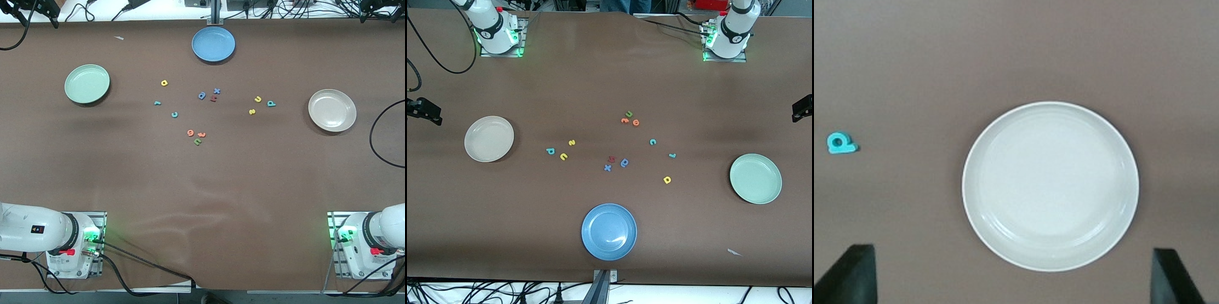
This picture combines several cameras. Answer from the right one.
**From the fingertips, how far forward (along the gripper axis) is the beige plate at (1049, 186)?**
37.0 cm

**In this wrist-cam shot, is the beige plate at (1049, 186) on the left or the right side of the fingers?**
right

